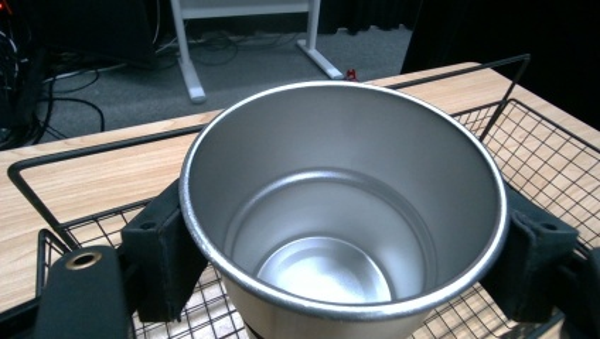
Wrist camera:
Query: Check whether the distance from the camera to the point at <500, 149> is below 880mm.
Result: Yes
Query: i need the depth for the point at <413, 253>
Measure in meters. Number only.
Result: 0.099
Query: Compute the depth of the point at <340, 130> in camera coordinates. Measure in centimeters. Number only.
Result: 10.0
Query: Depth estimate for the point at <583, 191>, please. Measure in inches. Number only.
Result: 12.6
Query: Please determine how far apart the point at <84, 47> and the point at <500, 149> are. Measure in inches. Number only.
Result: 66.3
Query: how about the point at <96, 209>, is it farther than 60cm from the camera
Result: No
